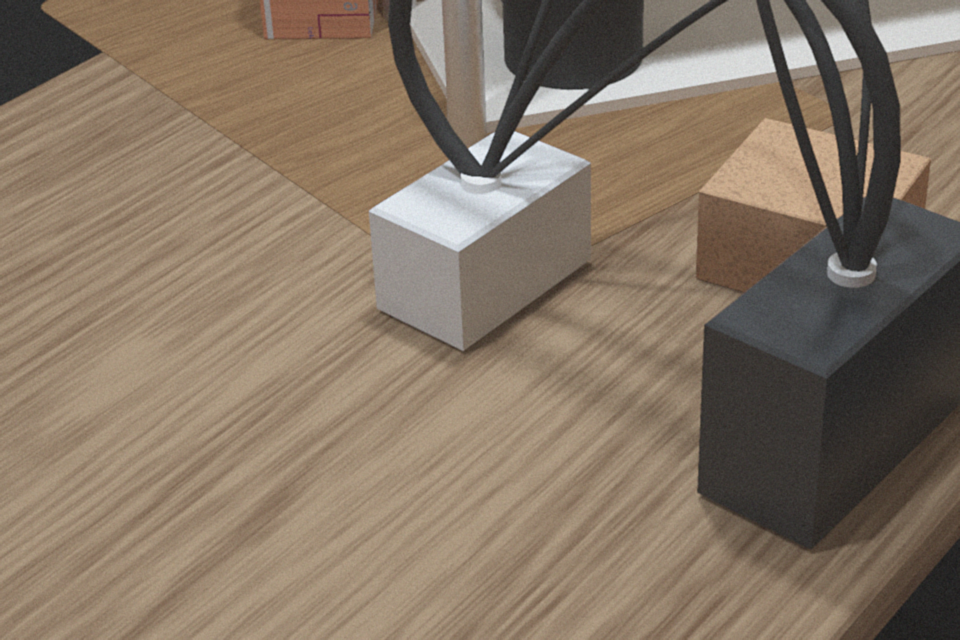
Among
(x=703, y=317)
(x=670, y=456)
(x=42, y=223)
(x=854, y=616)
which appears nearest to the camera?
(x=854, y=616)

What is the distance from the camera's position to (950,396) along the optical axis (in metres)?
0.81

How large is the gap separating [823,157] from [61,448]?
0.38 meters

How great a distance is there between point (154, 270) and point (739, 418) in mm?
330

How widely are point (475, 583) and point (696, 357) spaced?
0.573ft

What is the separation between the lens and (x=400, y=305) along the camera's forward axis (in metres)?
0.88

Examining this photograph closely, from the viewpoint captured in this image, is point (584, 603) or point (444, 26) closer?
point (584, 603)

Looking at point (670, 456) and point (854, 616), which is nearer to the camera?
point (854, 616)

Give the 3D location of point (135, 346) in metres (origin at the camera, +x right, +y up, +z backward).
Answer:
(-0.160, -0.012, -0.883)

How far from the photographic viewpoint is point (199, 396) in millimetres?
851

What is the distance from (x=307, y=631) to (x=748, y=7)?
1.794 feet

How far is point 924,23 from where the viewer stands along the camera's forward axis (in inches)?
43.27

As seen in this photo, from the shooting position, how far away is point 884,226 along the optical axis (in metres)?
0.73

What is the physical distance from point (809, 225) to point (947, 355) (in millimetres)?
102

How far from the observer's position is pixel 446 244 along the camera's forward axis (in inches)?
33.04

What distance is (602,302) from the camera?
0.90 metres

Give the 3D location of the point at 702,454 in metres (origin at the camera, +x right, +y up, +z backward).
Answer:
(0.090, -0.054, -0.768)

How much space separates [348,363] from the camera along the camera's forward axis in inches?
34.12

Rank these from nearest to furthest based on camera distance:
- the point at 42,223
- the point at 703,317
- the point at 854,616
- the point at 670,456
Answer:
the point at 854,616 → the point at 670,456 → the point at 703,317 → the point at 42,223

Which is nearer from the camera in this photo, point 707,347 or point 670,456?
point 707,347

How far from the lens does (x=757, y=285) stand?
748mm

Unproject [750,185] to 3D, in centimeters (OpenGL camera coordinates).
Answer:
(12.6, 6.3, -88.3)

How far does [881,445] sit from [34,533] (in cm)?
34.8
